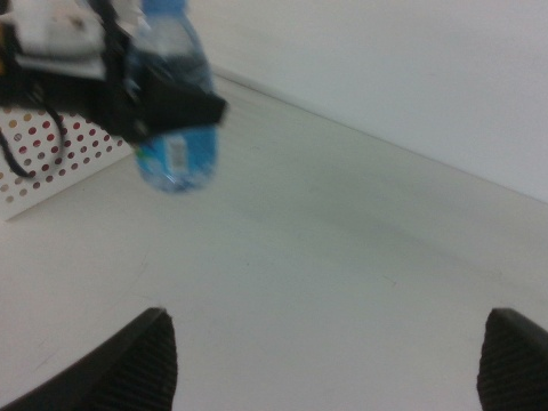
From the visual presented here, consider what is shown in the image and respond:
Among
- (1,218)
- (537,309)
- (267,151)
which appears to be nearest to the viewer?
(537,309)

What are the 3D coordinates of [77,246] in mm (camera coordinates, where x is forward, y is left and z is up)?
(564, 209, -43)

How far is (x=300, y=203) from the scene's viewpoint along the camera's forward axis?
0.606 m

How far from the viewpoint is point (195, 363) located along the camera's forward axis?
0.451 metres

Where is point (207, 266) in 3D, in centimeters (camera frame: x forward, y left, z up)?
(53.6, 6.8, -6.3)

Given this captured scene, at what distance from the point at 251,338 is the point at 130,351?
1.265 feet

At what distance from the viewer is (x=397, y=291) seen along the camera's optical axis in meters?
0.501

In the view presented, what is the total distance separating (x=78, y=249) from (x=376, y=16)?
1.385 feet

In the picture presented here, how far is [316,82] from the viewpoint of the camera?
0.715 meters

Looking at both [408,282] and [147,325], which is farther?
[408,282]

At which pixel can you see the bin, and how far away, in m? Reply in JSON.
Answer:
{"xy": [24, 154], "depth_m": 0.553}

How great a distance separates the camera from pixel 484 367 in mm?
115

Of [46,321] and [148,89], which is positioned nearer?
[148,89]

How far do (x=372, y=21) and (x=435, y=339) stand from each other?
0.368 m

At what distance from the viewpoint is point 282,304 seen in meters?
0.495

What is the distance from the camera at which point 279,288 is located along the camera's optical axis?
512 mm

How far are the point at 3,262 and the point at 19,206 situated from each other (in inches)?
2.61

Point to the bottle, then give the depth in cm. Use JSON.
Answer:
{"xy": [179, 155], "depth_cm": 36.1}

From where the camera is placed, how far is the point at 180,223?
588 millimetres
